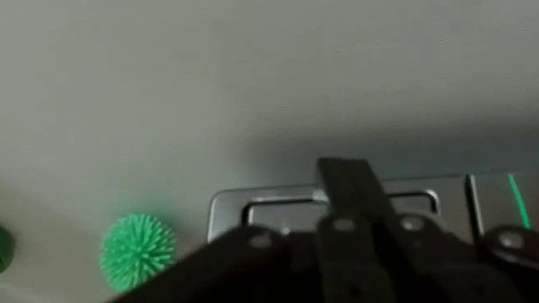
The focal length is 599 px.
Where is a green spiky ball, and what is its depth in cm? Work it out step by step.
Location: (138, 250)
Endpoints: (101, 269), (171, 226)
Size in the image = sqrt((171 - 101)^2 + (269 - 226)^2) = 82 px
Physical size: about 3.8 cm
Distance from the camera = focal length * physical size / size in the image = 599 * 3.8 / 82 = 27.8 cm
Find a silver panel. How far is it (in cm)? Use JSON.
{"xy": [238, 206], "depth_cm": 21.6}
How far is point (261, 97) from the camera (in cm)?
21.4
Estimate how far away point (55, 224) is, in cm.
31.4
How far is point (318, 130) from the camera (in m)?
0.23
